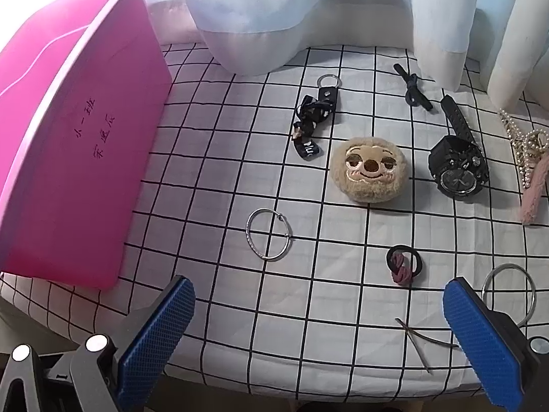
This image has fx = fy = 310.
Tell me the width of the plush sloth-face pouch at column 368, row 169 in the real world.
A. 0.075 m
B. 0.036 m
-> A.
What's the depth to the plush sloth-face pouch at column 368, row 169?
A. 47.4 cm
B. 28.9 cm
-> B.
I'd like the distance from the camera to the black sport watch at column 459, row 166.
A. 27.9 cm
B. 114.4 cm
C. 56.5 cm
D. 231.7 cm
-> A.
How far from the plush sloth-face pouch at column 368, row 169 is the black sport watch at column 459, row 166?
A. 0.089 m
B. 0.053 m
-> A.
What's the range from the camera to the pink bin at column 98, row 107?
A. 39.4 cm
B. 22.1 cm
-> B.
